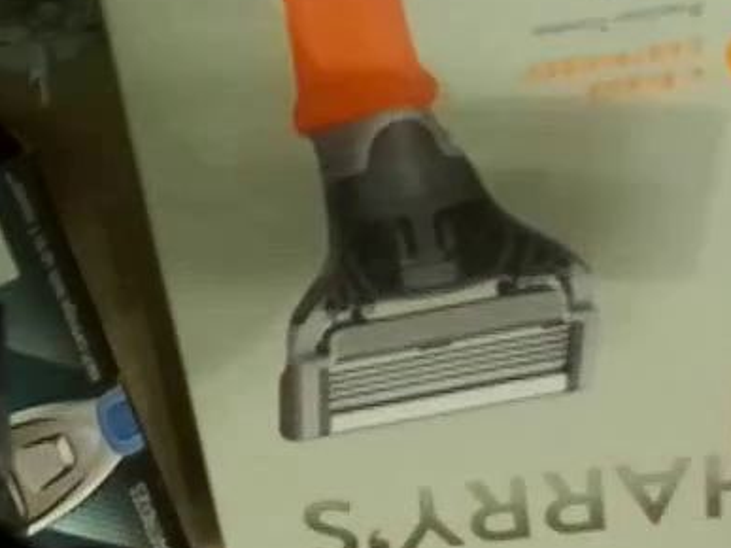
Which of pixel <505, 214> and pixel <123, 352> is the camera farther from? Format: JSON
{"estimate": "pixel <123, 352>"}
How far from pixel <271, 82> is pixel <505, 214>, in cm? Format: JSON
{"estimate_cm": 4.3}
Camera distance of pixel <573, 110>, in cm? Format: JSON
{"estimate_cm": 21.8}
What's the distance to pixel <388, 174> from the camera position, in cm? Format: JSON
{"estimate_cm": 22.0}
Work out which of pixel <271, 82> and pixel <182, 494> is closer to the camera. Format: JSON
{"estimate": "pixel <271, 82>"}
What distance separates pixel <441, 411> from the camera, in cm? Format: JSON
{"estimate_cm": 24.2}
